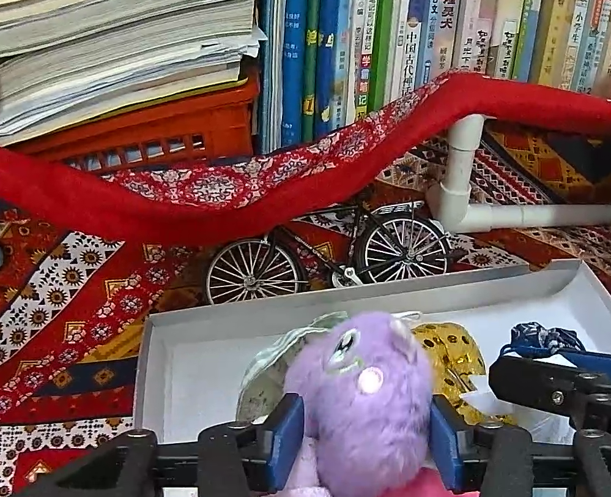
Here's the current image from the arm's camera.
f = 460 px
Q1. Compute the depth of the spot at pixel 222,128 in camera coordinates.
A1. Approximately 282 mm.

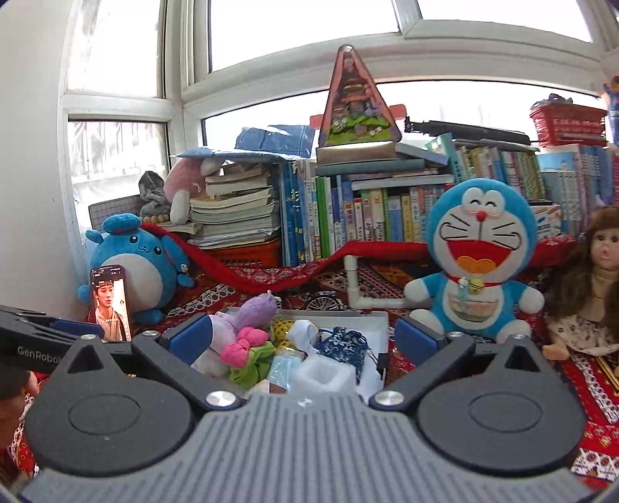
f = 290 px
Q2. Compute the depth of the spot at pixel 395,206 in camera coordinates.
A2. Approximately 557 mm.

